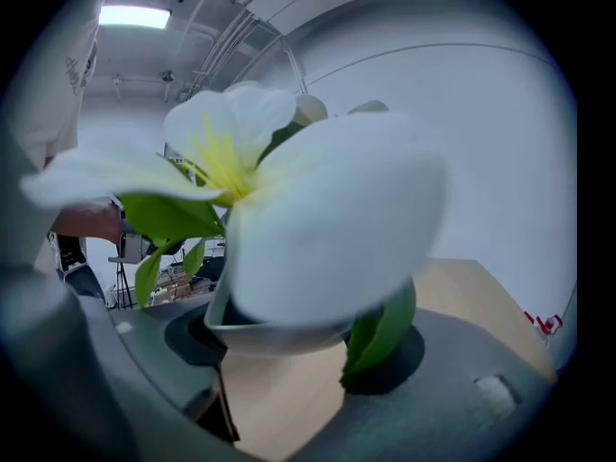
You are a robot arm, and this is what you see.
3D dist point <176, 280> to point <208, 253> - 2.1 feet
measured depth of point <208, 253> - 6.6 feet
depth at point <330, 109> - 2.5 feet
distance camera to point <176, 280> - 5.1 feet
